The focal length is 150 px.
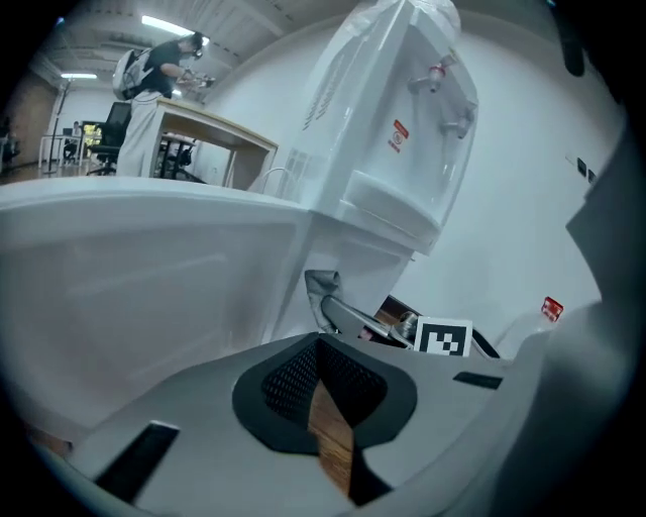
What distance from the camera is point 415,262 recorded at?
71.0 centimetres

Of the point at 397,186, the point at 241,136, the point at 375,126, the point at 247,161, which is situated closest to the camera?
the point at 375,126

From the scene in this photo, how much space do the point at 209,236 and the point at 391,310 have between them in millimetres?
888

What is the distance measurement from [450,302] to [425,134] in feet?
2.727

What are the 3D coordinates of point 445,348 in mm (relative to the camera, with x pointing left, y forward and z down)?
(-128, 115, 95)

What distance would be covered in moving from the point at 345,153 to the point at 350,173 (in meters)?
0.022

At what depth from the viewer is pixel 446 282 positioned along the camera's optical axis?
2.118ft

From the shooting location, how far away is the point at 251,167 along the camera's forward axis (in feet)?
4.466

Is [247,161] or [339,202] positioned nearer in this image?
[339,202]

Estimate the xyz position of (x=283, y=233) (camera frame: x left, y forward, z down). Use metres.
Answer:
(0.040, 0.157, -0.024)

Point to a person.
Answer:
(151, 66)

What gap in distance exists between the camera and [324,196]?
164mm

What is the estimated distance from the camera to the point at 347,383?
70mm

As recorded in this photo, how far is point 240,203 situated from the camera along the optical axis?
0.094 m

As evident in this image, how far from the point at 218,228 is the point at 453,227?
0.883m

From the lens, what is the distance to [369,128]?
0.140 m

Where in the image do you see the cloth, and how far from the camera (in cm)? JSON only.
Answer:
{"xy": [321, 288], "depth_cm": 24.2}

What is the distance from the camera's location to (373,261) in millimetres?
308

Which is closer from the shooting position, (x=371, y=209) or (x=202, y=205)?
(x=202, y=205)
